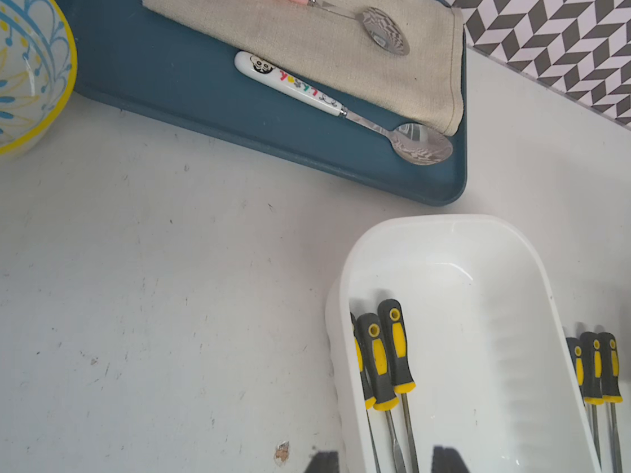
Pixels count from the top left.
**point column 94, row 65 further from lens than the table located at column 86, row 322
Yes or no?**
Yes.

